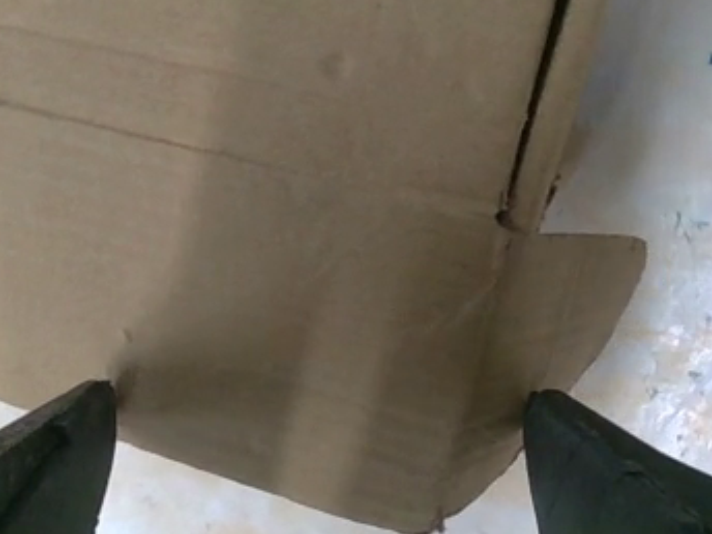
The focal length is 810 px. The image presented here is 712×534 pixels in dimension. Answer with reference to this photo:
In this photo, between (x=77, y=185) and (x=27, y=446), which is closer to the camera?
(x=27, y=446)

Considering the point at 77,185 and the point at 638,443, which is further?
the point at 77,185

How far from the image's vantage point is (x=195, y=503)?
230 millimetres

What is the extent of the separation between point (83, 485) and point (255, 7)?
0.265ft

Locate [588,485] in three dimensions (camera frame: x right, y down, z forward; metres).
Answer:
(0.032, 0.030, 0.112)

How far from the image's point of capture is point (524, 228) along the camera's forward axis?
0.404 feet

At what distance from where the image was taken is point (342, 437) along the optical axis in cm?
13.6

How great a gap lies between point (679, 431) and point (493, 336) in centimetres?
8.9

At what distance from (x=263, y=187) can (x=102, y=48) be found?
3.5cm

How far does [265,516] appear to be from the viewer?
22.5cm

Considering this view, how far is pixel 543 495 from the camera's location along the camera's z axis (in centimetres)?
13.5

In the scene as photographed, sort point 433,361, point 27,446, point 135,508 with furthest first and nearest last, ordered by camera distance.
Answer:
point 135,508 → point 433,361 → point 27,446

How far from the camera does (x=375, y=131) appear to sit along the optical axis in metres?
0.123

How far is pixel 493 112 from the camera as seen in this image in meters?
0.118

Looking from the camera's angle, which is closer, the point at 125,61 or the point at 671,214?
the point at 125,61

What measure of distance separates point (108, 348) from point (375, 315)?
5.0cm

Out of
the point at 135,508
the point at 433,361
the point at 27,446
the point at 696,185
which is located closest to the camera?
the point at 27,446

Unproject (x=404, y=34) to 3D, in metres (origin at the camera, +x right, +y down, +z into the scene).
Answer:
(0.007, -0.033, 0.119)

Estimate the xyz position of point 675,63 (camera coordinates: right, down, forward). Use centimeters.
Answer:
(6.7, -4.3, 17.3)

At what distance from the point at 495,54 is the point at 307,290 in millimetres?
46

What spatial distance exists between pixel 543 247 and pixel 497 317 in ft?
0.044

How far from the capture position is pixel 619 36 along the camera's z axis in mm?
174

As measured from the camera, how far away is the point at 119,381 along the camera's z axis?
0.145 meters
